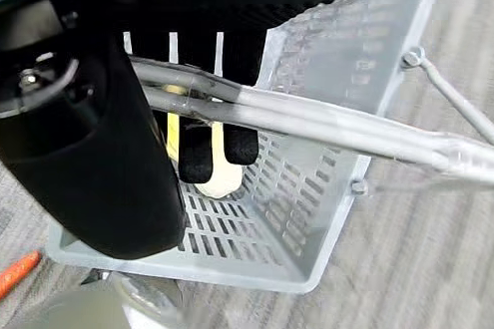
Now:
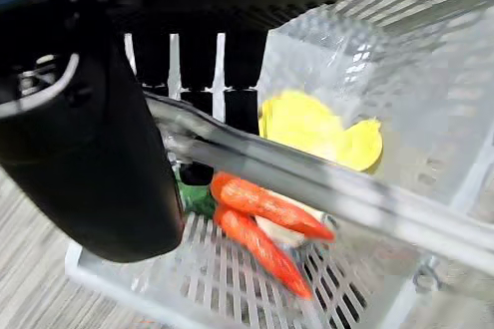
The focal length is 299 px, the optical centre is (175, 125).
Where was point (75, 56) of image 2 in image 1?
moved
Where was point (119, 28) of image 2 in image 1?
on the gripper
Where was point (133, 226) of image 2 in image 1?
on the gripper
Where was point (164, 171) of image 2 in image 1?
on the gripper
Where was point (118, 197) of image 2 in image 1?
on the gripper
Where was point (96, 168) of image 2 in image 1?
on the gripper
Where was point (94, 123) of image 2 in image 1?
on the gripper
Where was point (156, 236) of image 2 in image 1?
on the gripper
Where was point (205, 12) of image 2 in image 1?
on the gripper
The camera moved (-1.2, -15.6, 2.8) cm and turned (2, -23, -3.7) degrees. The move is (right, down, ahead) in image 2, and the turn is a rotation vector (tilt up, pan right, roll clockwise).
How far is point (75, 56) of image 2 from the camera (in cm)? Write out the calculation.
Match in image 1: it moved, so can't triangulate
Estimated depth ≈ 5.4 cm
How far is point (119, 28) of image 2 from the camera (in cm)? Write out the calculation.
Match in image 1: it moves with the camera, so can't triangulate
Estimated depth ≈ 6.8 cm
